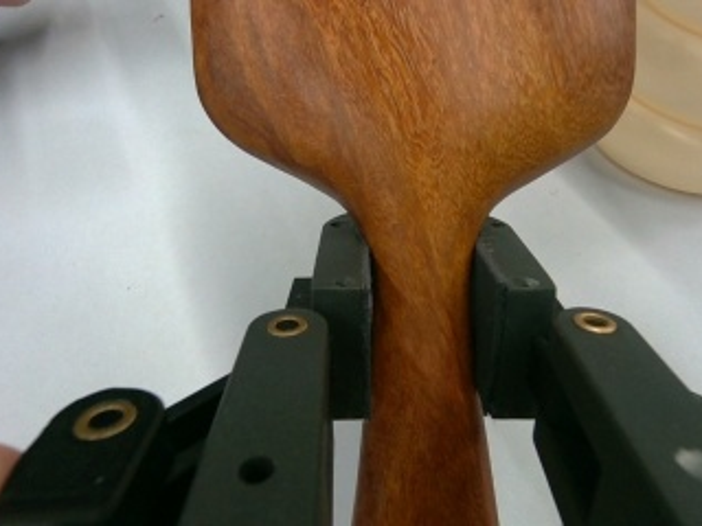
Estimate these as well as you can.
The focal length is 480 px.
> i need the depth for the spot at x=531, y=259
8.4 centimetres
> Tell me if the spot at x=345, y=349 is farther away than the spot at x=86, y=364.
no
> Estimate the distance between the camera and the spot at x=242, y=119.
9.4 centimetres
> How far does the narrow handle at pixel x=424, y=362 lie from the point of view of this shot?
8.8 centimetres
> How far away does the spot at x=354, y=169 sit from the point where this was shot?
9.2 centimetres
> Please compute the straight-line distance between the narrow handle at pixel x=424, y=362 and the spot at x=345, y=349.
1.7 centimetres
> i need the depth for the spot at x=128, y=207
22.0 centimetres
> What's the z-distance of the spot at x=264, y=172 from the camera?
22.7 centimetres
